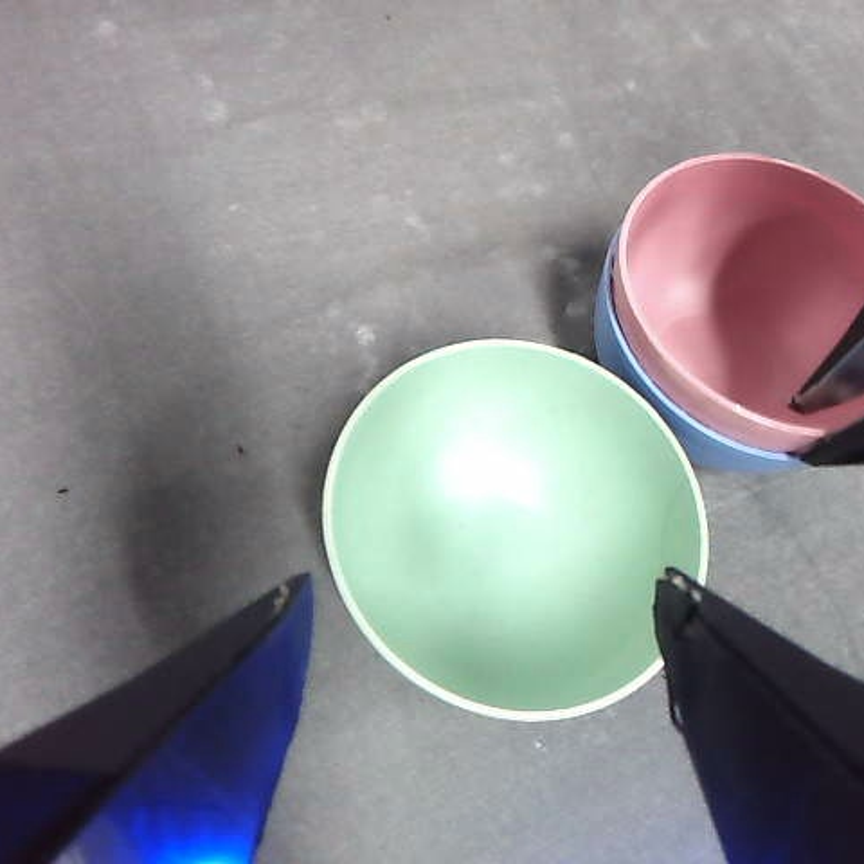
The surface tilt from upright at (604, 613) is 36°.
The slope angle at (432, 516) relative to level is 18°.
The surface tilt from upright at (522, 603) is 65°.
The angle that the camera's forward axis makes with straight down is 26°.
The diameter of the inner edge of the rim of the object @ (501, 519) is 5.5 inches.
